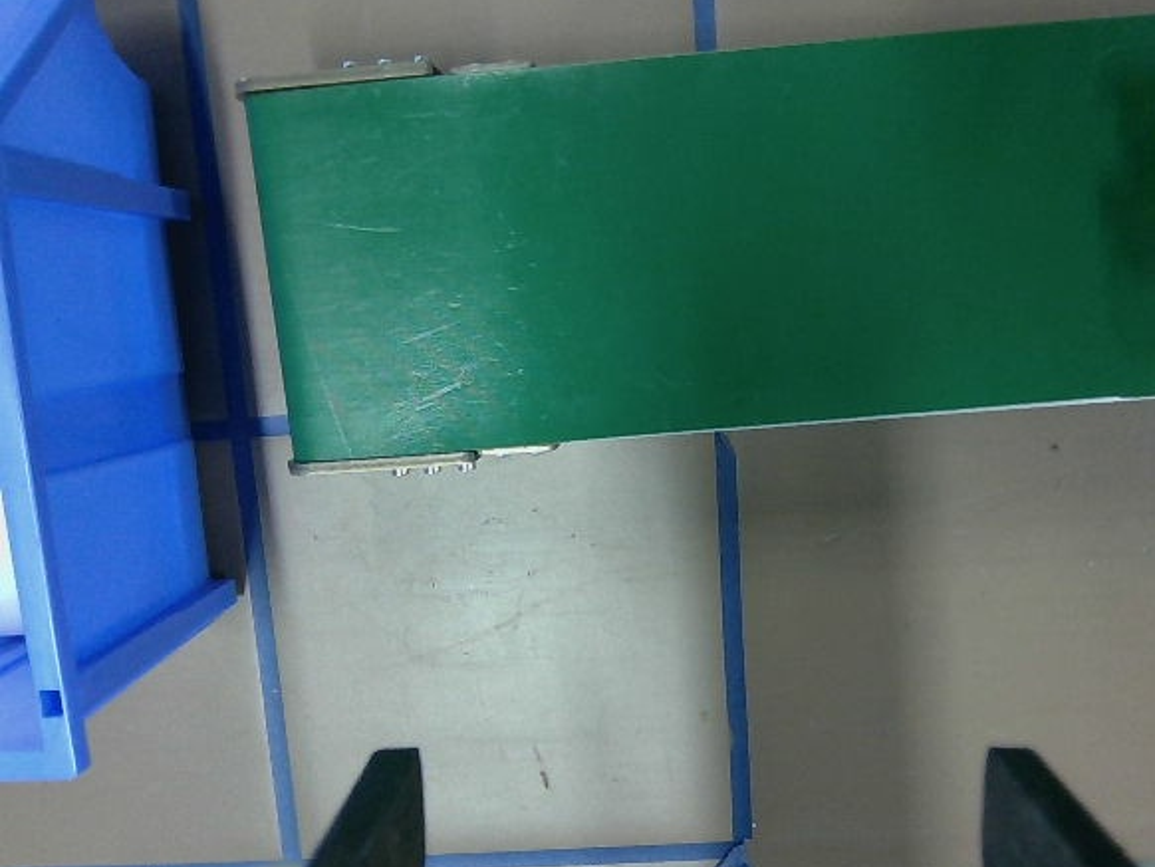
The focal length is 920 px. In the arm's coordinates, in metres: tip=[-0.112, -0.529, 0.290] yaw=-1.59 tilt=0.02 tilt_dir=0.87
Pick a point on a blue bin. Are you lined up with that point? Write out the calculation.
Blue bin: at (108, 590)
Spot straight below the gripper: (680, 492)
Offset right in the picture ≈ -0.236 m
Offset up in the picture ≈ -0.023 m
Picture right, in the arm's axes = (cos(yaw), sin(yaw)) = (cos(-1.59), sin(-1.59)) = (-0.019, -1.000)
Picture up, in the arm's axes = (-sin(yaw), cos(yaw)) = (1.000, -0.019)
Move = offset right * picture right + offset up * picture up = -0.236 * (-0.019, -1.000) + (-0.023) * (1.000, -0.019) = (-0.019, 0.236) m
Goal = tip + move = (-0.112, -0.529) + (-0.019, 0.236) = (-0.131, -0.293) m
Distance to move = sqrt((-0.019)^2 + 0.236^2) = 0.237 m
Lined up (within 0.02 m)? 0.237 >= 0.02, so no
